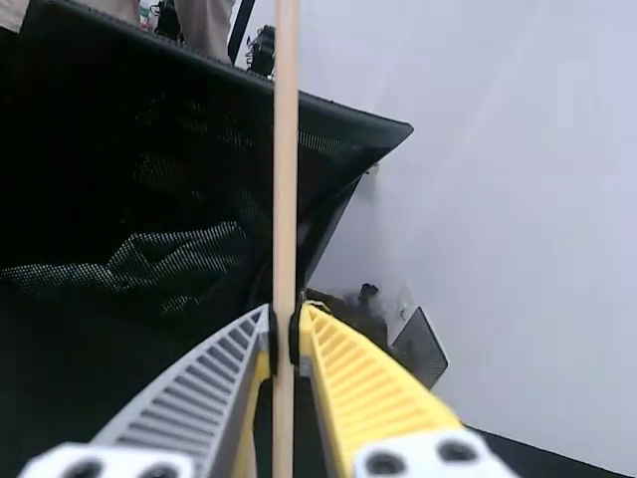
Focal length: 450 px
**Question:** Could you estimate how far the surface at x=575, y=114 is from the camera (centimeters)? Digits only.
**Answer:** 95.8

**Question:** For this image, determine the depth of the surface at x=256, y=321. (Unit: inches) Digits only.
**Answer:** 4.9

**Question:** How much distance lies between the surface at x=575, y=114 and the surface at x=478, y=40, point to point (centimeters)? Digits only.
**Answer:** 42.4

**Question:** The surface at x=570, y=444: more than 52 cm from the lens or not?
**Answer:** yes

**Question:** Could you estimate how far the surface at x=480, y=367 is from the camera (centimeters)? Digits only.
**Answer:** 97.8

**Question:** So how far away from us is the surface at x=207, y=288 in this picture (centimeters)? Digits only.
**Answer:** 51.6

